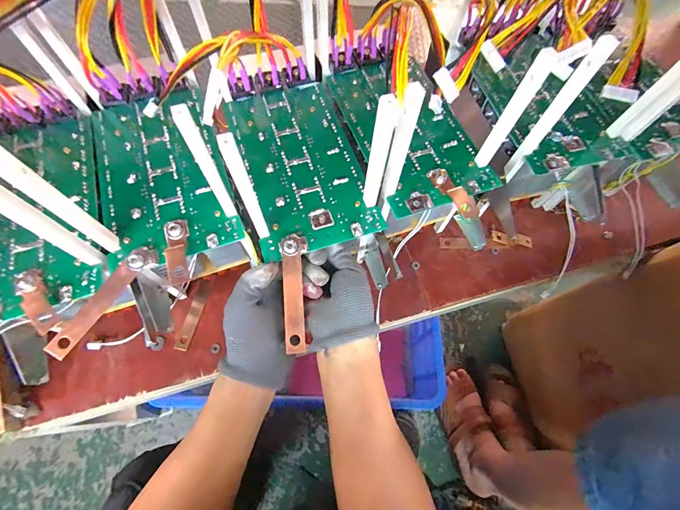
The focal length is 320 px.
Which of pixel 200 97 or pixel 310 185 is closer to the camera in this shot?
pixel 310 185

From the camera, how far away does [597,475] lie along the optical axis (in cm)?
36.5

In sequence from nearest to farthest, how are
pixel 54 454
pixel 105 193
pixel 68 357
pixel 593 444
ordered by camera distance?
pixel 105 193
pixel 593 444
pixel 68 357
pixel 54 454

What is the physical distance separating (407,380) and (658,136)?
663 millimetres

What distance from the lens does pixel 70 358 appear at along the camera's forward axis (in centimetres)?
42.7

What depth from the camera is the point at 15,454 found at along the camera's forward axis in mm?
764

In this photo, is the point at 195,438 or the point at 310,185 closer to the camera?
the point at 195,438

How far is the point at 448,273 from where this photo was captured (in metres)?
0.490

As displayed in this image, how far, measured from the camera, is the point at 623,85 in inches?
16.06

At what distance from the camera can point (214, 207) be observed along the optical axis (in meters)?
0.337

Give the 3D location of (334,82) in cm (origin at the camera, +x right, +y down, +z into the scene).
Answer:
(-0.8, -22.6, 41.9)

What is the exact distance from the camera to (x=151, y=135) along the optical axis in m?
0.374

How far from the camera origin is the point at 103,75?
373 millimetres

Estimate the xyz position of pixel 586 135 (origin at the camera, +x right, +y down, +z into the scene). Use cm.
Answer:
(30.3, -14.7, 39.3)

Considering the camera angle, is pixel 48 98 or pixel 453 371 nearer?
pixel 48 98

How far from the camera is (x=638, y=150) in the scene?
38.5 centimetres

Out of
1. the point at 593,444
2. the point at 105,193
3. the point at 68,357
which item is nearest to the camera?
the point at 105,193

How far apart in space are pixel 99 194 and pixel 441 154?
0.381m

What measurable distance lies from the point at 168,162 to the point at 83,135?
113mm

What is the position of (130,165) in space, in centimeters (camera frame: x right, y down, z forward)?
(-23.4, -10.0, 35.6)

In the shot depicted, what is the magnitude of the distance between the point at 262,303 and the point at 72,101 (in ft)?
1.155

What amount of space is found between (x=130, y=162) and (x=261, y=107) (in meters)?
0.163

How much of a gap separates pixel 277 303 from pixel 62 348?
0.190m
